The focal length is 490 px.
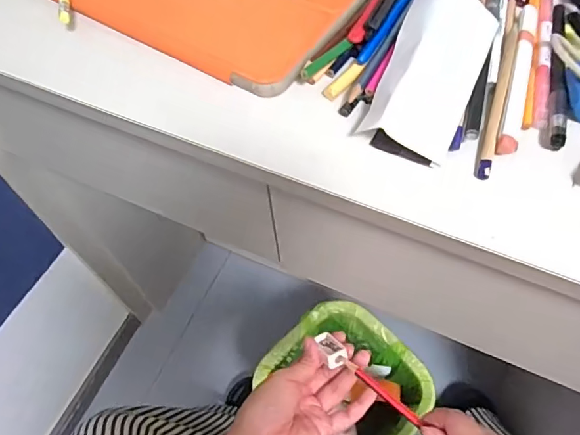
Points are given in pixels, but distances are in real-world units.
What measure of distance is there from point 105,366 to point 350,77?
0.86 metres

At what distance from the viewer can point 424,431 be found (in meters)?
0.37

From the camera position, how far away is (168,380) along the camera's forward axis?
1023mm

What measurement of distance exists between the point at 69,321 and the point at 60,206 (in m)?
0.24

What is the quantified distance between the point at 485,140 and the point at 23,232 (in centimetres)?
61.8

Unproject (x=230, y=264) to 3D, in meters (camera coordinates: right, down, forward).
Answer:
(-0.133, 0.105, 1.081)

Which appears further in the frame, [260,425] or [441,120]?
[260,425]

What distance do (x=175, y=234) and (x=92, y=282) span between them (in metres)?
0.23

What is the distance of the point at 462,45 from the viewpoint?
1.017 feet

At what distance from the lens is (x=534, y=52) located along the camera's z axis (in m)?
0.34

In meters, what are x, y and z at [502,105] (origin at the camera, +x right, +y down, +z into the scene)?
(0.138, -0.073, 0.316)

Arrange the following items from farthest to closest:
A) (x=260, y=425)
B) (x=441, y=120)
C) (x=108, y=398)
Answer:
1. (x=108, y=398)
2. (x=260, y=425)
3. (x=441, y=120)

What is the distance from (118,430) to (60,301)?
1.154 ft

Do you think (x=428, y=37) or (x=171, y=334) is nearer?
(x=428, y=37)

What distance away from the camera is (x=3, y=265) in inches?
26.24

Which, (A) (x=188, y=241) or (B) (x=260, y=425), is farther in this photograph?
(A) (x=188, y=241)

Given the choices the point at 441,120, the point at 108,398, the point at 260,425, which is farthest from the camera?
the point at 108,398

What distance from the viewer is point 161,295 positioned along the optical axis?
3.483 ft

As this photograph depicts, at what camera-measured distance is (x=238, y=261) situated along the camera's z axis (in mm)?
1079

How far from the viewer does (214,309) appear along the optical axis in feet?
3.51

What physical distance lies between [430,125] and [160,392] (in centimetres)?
90.4

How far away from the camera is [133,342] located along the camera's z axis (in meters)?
1.03

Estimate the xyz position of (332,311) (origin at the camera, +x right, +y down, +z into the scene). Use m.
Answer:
(0.067, 0.148, 0.762)
